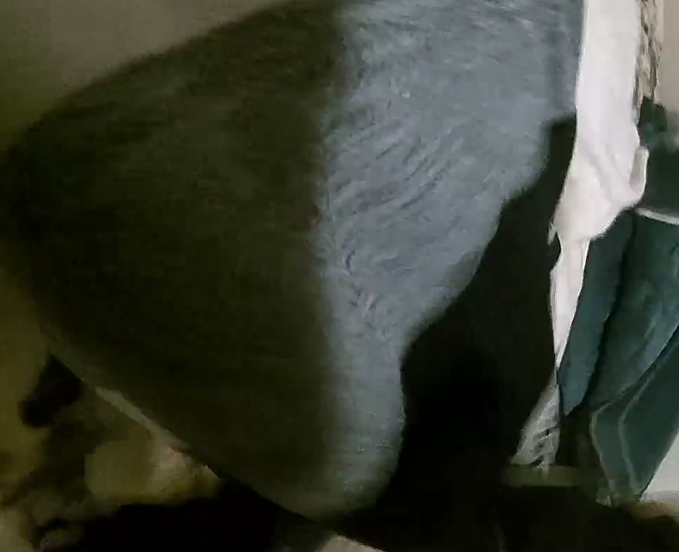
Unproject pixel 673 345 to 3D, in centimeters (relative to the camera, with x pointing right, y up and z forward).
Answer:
(67.5, -14.3, 67.5)

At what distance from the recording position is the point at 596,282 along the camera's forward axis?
1.950 feet

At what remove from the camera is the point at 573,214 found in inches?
13.52

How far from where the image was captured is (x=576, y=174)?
0.322 metres

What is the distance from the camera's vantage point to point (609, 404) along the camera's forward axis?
655mm

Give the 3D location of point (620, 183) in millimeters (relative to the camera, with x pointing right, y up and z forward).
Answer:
(279, 95, 358)

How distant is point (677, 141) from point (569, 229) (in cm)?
105.9

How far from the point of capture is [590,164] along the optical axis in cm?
32.4

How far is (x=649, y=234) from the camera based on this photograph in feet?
1.775

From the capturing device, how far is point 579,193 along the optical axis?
1.097 ft

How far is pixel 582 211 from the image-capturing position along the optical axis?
34.5cm

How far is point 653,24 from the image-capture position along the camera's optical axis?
0.594 metres

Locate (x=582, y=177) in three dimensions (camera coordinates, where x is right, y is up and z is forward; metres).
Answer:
(0.210, 0.088, 0.327)

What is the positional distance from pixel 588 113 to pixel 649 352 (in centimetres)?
57.4
